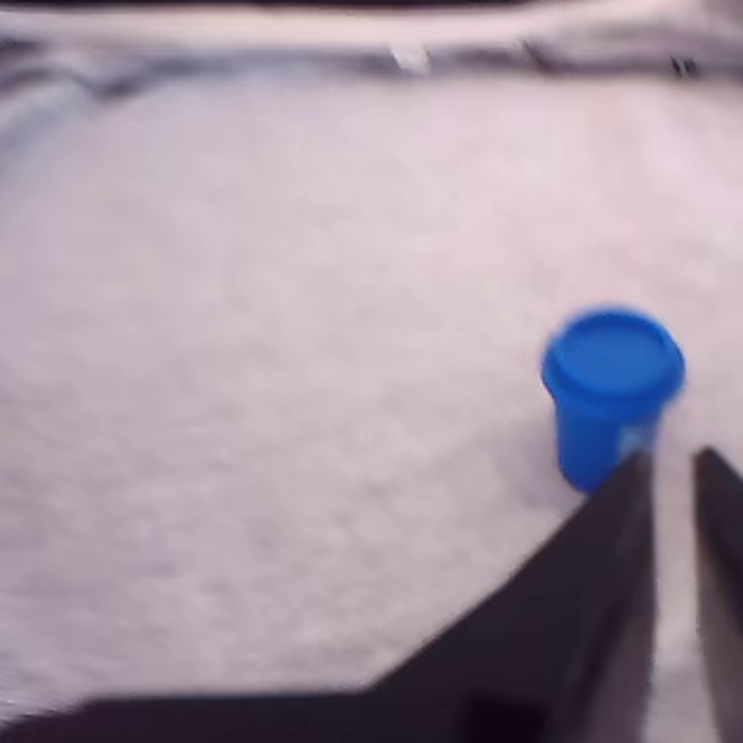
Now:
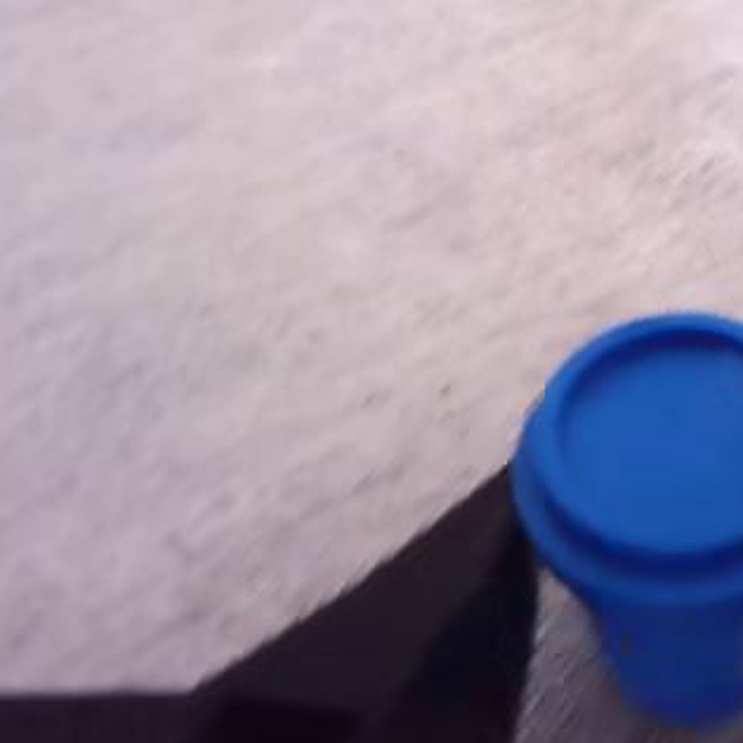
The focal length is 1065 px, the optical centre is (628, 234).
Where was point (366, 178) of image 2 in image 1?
[510, 261]
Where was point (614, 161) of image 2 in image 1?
[640, 274]
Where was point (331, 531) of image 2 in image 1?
[459, 389]
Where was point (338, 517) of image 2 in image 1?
[463, 385]
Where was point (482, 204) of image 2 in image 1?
[565, 280]
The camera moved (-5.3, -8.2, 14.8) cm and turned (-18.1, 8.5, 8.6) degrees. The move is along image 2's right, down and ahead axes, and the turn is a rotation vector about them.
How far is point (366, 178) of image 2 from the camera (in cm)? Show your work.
In image 1: (510, 261)
Lens distortion: small
Corrected for the turn = (510, 261) rotated by (18.1, -8.5, -8.6) degrees = (316, -56)
Shift in y = -56 − 178 = -234 px
Pixels from centre = -56 − 234 = -290 px
Depth = (focal length × move down − pixels from centre × move ahead) ÷ shift = (1065 × (-8.2) − (-290) × 14.8) ÷ (-234) = (-8733 − (-4292)) ÷ (-234) = -4441 ÷ (-234) = 19.0 cm
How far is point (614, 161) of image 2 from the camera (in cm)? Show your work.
In image 1: (640, 274)
Lens distortion: small
Corrected for the turn = (640, 274) rotated by (18.1, -8.5, -8.6) degrees = (458, -61)
Shift in y = -61 − 161 = -222 px
Pixels from centre = -61 − 234 = -295 px
Depth = (focal length × move down − pixels from centre × move ahead) ÷ shift = (1065 × (-8.2) − (-295) × 14.8) ÷ (-222) = (-8733 − (-4366)) ÷ (-222) = -4367 ÷ (-222) = 19.7 cm
